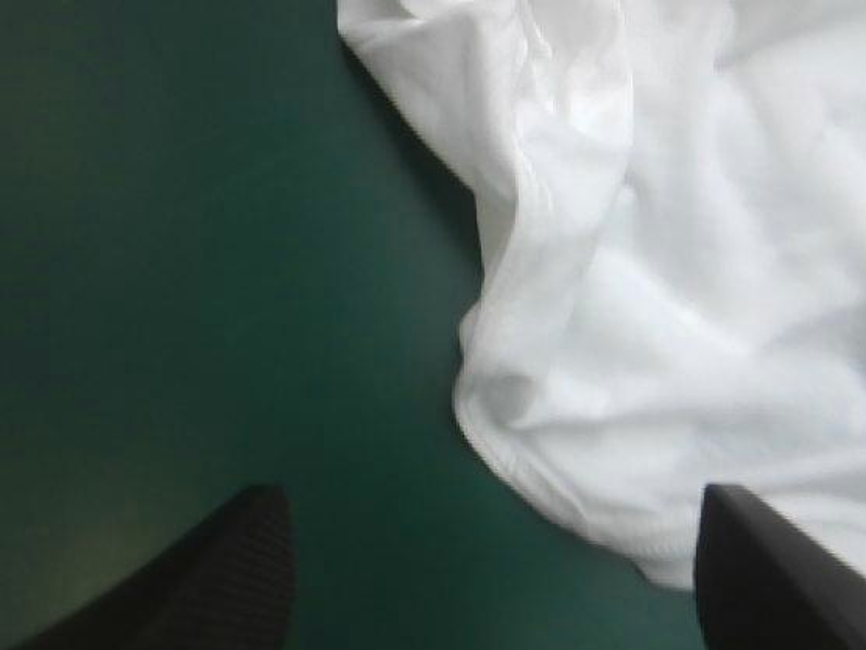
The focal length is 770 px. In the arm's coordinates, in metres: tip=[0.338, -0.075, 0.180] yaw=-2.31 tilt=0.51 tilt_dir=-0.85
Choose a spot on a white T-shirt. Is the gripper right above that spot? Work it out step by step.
White T-shirt: at (735, 195)
Spot straight below the gripper: (477, 497)
Error right in the picture ≈ 0.080 m
Error up in the picture ≈ 0.086 m
Picture right, in the arm's axes = (cos(yaw), sin(yaw)) = (cos(-2.31), sin(-2.31)) = (-0.674, -0.739)
Picture up, in the arm's axes = (-sin(yaw), cos(yaw)) = (0.739, -0.674)
Move = error right × picture right + error up × picture up = 0.080 × (-0.674, -0.739) + 0.086 × (0.739, -0.674) = (0.010, -0.117) m
Goal = tip + move = (0.338, -0.075) + (0.010, -0.117) = (0.348, -0.192) m
Length of the move = √(0.010² + (-0.117)²) = 0.117 m
Lined up (within 0.02 m)? 0.117 ≥ 0.02, so no
